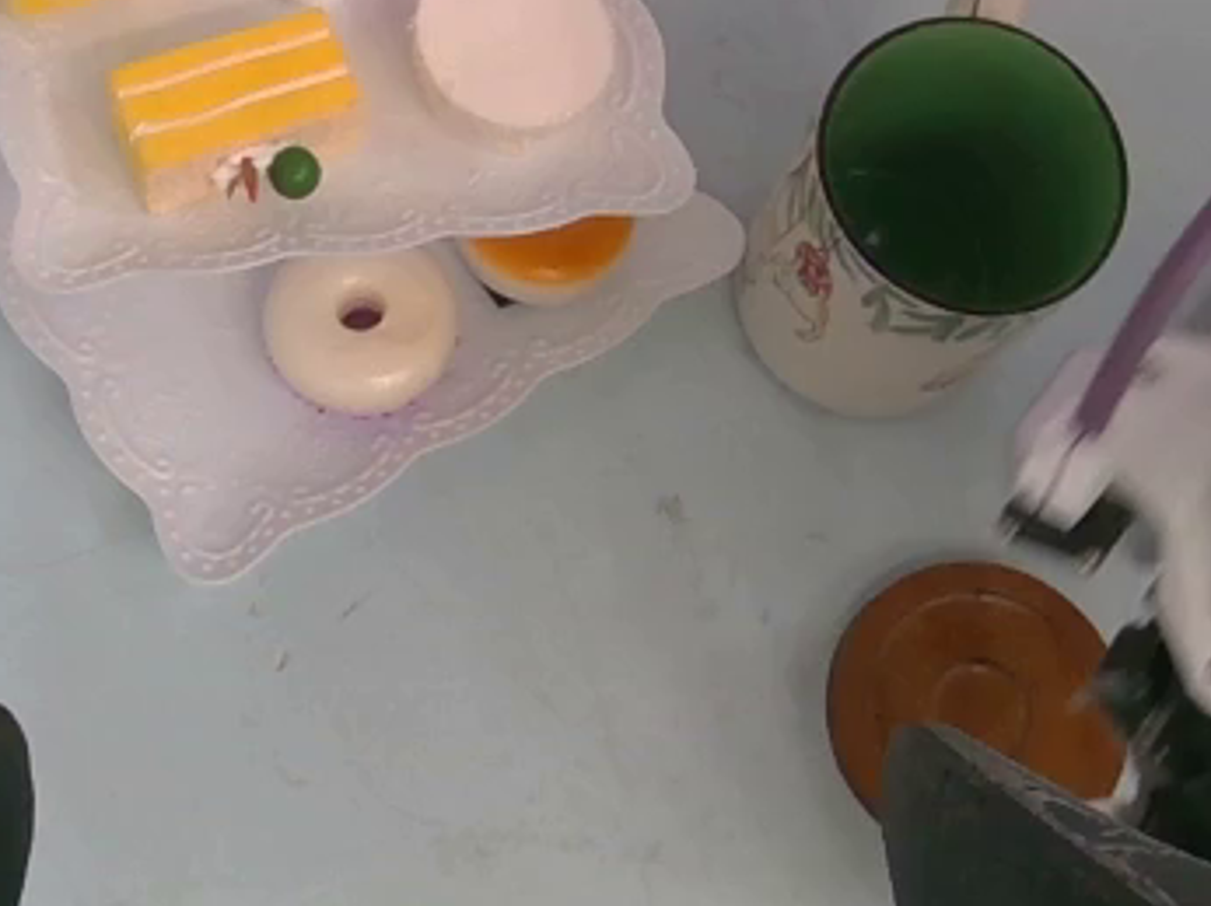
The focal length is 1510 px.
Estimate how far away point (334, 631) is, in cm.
53.7
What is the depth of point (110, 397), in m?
0.533
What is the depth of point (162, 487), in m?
0.526
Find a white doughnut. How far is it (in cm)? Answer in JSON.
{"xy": [358, 330], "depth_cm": 53.2}
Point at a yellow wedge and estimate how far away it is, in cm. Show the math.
Pixel: (239, 82)
Edges: (127, 147), (348, 59)
Size in pixels = √((348 − 127)² + (147 − 59)²) = 238 px
True size ≈ 6.6 cm
Distance from the camera = focal length × true size ÷ size in pixels = 1510 × 6.6 ÷ 238 = 41.9 cm
